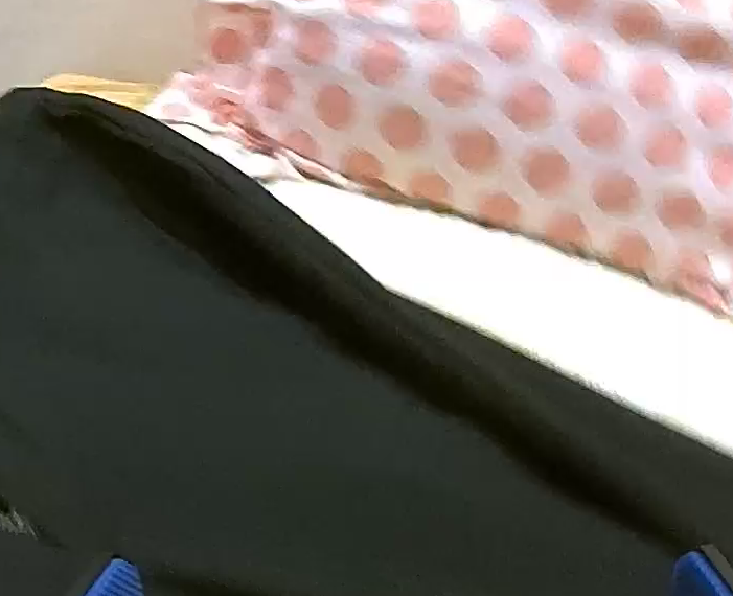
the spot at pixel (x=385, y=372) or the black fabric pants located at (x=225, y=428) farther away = spot at pixel (x=385, y=372)
